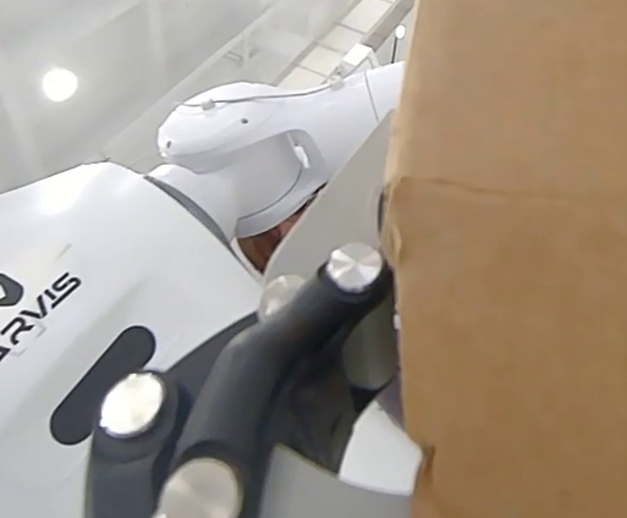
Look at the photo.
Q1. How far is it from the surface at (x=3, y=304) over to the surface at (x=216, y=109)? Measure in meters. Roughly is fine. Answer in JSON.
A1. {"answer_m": 0.25}

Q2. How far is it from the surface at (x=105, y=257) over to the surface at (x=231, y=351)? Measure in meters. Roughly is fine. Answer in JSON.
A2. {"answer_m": 0.34}

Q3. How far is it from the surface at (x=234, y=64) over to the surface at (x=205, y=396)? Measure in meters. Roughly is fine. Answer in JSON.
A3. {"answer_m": 5.70}

